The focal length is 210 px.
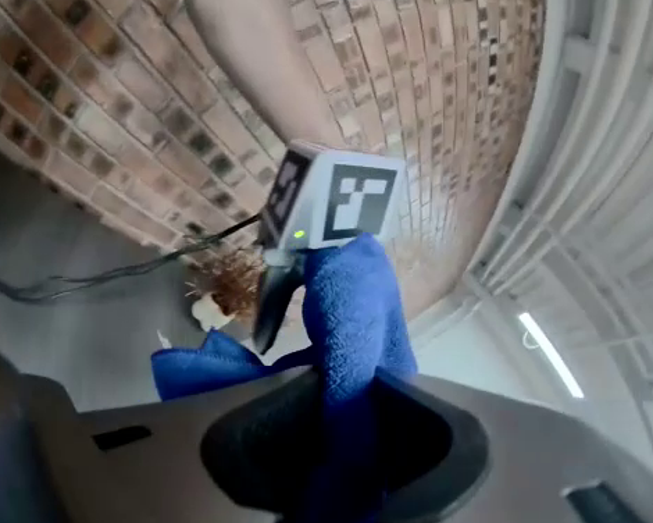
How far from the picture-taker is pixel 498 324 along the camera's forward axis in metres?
2.39

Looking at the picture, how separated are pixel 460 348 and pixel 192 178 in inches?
152.05

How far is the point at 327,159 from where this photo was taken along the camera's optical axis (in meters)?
0.11

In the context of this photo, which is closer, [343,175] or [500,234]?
[343,175]

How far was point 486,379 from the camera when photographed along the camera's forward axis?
2.54 meters

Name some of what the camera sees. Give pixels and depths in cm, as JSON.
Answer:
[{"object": "cloth", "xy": [353, 315], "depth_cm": 10.1}]

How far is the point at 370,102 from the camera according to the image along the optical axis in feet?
1.48

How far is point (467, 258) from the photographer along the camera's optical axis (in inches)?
84.40

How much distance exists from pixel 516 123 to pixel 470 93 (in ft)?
1.72

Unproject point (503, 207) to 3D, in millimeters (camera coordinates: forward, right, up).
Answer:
(1497, 1591, 492)

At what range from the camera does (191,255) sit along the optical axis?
569mm

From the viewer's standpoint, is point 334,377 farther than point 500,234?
No

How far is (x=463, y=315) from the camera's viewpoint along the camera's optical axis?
295.6 cm

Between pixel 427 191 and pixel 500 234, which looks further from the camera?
pixel 500 234

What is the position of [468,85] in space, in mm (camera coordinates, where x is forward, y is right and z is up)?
(485, 464, 593)

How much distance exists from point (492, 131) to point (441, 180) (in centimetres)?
35.9

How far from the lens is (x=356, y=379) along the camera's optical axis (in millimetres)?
91

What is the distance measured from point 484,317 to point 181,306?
154.33 inches
